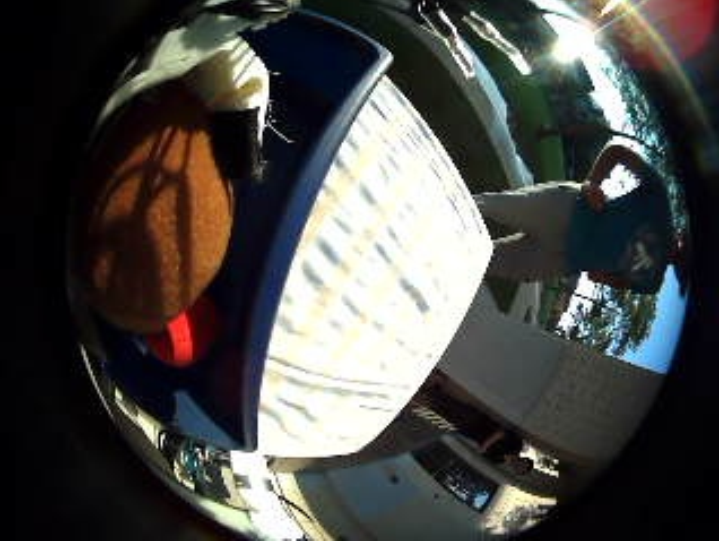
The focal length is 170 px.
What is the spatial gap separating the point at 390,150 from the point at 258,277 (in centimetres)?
21.5

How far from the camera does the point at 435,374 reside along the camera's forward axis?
172.8 centimetres

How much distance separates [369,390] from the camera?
0.292m

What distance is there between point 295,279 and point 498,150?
2822 millimetres

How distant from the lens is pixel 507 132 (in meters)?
1.542

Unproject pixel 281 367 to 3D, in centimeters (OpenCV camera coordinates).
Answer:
(-10.5, 13.2, 20.4)

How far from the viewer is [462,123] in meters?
1.105

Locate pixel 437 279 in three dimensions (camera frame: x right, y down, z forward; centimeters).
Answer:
(14.1, 1.9, 29.2)

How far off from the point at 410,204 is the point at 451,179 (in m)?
0.115

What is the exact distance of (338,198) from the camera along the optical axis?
0.182 metres

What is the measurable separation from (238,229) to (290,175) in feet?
0.294

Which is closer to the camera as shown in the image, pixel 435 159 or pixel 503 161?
pixel 435 159

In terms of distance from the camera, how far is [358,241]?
207 millimetres

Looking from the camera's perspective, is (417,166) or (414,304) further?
(414,304)

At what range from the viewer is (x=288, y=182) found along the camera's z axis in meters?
0.081

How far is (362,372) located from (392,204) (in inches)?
10.59

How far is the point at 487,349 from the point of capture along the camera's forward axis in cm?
128.9

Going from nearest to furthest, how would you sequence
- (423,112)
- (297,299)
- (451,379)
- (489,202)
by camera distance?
(297,299)
(489,202)
(423,112)
(451,379)

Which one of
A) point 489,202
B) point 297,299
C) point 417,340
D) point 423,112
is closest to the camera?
point 297,299

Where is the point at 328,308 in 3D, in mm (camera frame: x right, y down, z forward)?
(-38, 49, 214)

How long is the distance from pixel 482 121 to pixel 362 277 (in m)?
2.523

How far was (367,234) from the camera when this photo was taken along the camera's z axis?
210 mm

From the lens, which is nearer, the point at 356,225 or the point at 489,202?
the point at 356,225
